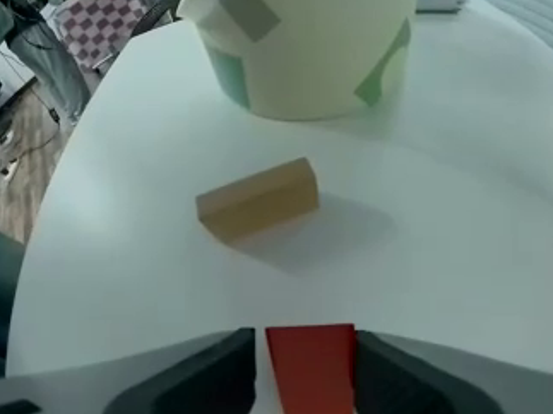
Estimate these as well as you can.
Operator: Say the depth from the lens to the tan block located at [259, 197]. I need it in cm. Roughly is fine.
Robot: around 12 centimeters
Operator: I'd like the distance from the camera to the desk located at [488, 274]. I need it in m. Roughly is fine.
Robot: around 0.12 meters
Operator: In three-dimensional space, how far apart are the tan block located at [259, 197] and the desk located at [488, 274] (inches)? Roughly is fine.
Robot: around 5 inches
